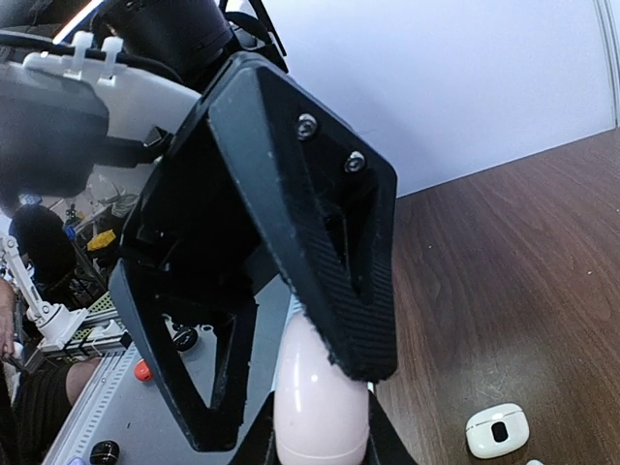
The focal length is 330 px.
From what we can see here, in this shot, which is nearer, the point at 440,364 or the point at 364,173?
the point at 364,173

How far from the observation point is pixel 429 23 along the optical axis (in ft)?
1.759

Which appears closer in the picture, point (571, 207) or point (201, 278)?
point (201, 278)

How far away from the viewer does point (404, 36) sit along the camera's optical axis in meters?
0.556

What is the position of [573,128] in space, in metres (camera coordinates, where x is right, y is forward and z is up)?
(0.619, 0.589, 0.243)

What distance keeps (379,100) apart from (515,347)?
52.2 cm

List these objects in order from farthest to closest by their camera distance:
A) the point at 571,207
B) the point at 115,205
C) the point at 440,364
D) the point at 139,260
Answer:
the point at 115,205 > the point at 571,207 > the point at 440,364 > the point at 139,260

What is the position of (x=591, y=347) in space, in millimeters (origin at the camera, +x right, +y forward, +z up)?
(276, 232, -117)

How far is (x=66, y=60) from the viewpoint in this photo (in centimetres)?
6.9

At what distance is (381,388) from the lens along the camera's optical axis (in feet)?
1.044

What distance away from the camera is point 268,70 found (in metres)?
0.076

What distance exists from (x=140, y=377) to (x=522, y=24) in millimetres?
997

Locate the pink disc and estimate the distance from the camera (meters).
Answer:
(319, 392), 0.061 meters

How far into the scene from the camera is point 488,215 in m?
0.488

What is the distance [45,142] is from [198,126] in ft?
0.155

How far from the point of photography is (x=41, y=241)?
2.028m

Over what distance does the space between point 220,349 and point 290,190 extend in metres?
0.087

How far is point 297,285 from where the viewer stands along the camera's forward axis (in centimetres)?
6.0
